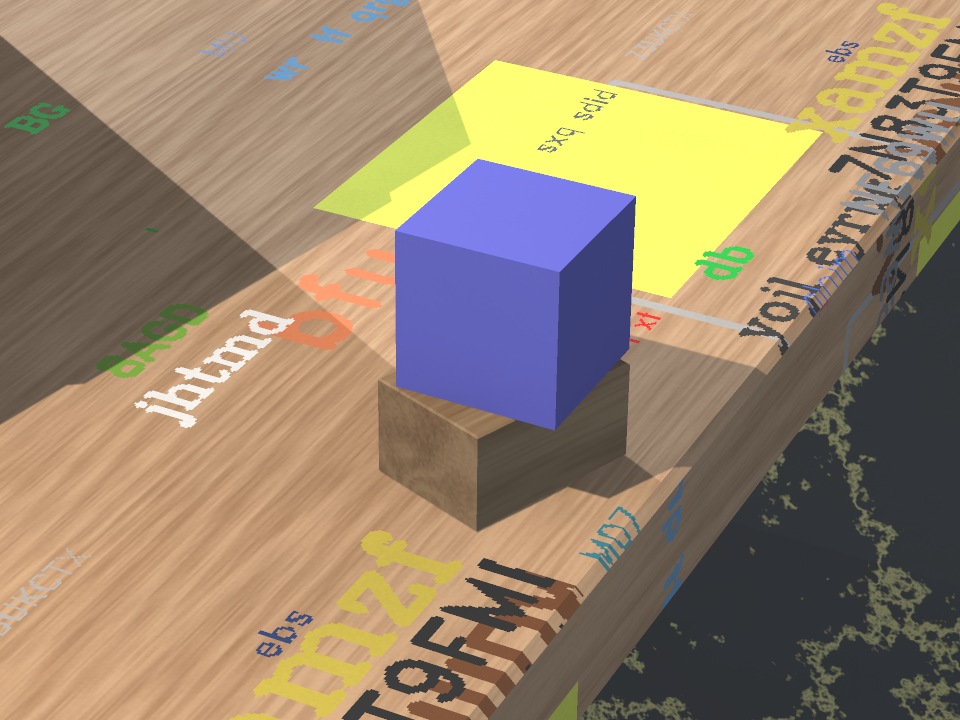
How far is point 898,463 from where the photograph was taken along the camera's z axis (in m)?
0.966

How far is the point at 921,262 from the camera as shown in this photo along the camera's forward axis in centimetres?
60.9

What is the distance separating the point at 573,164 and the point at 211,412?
13.0cm

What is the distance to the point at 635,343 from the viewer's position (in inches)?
20.70

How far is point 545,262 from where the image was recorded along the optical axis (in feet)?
1.464

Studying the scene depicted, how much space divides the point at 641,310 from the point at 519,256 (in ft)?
0.307

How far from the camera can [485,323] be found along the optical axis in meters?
0.456

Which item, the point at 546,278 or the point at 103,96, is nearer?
the point at 546,278

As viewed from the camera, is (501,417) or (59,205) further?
(59,205)

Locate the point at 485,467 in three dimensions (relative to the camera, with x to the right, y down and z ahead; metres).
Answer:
(0.001, 0.019, 0.462)

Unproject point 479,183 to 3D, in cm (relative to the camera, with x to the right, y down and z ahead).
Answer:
(0.0, -3.2, 47.1)

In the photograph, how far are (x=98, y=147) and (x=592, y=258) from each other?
18.2 cm

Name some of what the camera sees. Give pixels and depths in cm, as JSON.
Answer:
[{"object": "block", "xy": [514, 292], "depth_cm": 45.0}]

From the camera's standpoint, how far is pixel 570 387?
18.17 inches

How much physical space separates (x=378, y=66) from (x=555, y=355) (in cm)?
20.4

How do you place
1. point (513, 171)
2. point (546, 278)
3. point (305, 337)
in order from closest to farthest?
point (546, 278)
point (513, 171)
point (305, 337)

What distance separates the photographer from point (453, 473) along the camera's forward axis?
18.39 inches

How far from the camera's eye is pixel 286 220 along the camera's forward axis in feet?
1.870
